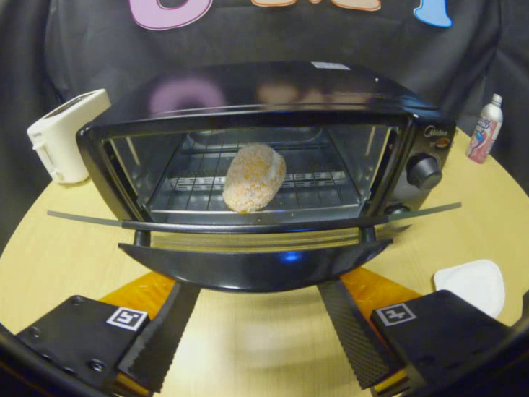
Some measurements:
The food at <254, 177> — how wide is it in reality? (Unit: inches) 2.1 inches
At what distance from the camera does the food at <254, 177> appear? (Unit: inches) 8.6 inches
